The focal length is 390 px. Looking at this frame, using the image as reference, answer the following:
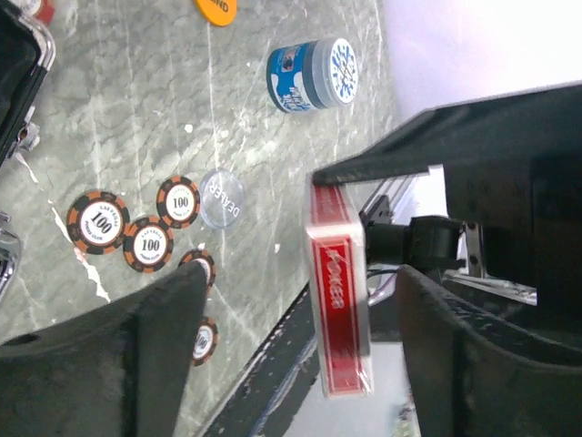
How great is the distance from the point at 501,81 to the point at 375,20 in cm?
24.2

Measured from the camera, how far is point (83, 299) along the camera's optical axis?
249 millimetres

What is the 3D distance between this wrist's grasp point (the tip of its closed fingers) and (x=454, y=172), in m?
0.10

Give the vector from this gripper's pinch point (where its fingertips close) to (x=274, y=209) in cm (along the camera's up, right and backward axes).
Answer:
(2.7, -2.0, -26.0)

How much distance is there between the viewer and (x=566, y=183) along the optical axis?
0.16 m

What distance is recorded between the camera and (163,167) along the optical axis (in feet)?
0.96

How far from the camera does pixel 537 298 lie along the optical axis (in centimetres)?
16.9

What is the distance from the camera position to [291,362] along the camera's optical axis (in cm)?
44.7

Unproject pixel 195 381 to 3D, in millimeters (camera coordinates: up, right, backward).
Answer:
(-135, -78, -329)

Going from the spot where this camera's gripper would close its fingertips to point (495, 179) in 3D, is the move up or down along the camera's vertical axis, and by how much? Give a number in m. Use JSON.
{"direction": "up", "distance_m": 0.037}

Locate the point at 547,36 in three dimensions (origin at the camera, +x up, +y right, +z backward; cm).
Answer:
(28.1, 39.7, -57.8)

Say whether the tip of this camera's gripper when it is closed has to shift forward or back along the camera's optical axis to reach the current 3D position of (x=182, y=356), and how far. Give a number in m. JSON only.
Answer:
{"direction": "back", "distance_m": 0.025}

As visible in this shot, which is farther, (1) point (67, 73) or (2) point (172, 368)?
(1) point (67, 73)

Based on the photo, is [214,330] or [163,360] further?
[214,330]

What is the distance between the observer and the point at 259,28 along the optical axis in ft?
1.23

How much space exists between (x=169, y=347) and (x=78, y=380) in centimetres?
4.2

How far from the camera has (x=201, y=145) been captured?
32.2cm

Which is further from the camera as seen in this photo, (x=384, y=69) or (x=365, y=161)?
(x=384, y=69)

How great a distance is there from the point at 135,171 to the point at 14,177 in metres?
0.07

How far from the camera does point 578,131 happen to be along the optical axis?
12.6 cm

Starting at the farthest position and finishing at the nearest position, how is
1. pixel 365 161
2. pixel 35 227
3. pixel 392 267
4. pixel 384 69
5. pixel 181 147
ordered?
pixel 384 69 → pixel 392 267 → pixel 181 147 → pixel 35 227 → pixel 365 161

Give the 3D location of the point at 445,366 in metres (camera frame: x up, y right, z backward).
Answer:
(-0.034, 0.036, -0.088)

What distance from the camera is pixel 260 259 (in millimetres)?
394

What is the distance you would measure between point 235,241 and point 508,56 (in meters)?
0.56

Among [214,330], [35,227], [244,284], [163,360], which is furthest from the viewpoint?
[244,284]

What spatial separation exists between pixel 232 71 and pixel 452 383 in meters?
0.32

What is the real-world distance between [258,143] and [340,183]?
23.2cm
